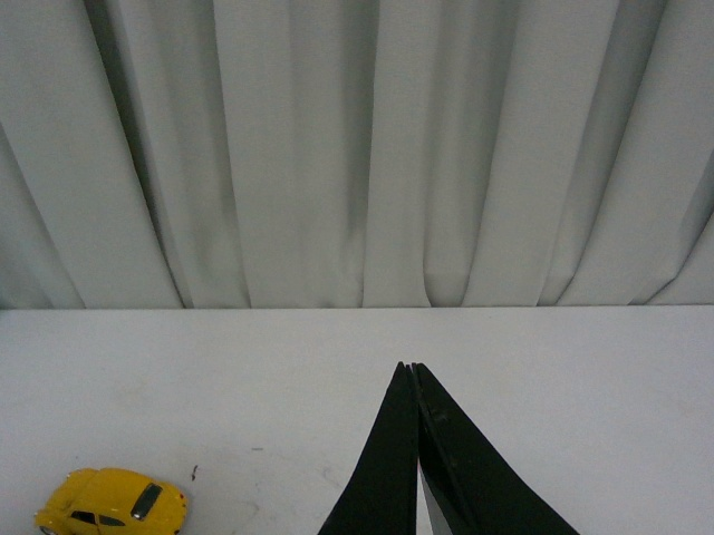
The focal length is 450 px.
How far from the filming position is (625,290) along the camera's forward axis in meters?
0.550

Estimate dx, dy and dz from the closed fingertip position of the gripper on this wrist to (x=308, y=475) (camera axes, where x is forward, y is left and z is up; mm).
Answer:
(268, 49, -146)

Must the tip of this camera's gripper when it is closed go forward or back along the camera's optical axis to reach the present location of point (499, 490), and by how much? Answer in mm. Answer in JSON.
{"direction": "back", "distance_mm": 38}

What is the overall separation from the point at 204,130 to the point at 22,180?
209 mm

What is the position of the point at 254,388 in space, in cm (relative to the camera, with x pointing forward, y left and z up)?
(45.6, 10.5, -11.9)

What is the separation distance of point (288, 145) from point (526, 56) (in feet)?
0.741

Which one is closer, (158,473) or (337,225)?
(158,473)

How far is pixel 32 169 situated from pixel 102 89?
121mm

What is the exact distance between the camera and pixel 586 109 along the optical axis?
392 millimetres

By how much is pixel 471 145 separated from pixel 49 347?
0.523m

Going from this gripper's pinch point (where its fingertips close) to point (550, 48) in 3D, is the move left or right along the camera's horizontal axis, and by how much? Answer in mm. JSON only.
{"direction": "right", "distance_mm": 153}

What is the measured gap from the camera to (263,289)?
0.550m

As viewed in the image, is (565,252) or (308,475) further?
(565,252)

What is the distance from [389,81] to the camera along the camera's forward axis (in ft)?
1.280

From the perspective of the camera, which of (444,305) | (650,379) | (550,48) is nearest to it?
(550,48)

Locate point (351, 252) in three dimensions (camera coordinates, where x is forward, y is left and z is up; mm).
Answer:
(522, 6, 24)

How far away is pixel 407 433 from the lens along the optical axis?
75 mm

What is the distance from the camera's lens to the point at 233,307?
57.7 cm

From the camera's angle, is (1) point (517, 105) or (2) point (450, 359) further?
(2) point (450, 359)

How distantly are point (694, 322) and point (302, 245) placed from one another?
498 millimetres

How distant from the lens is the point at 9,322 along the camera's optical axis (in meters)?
0.551

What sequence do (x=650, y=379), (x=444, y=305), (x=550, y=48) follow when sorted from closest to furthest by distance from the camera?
(x=550, y=48), (x=650, y=379), (x=444, y=305)

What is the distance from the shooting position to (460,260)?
0.527m

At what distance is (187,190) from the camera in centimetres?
46.8

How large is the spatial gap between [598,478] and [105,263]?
0.557 metres

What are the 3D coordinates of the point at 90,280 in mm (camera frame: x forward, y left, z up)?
(542, 328, -9)

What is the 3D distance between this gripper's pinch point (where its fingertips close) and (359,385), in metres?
0.373
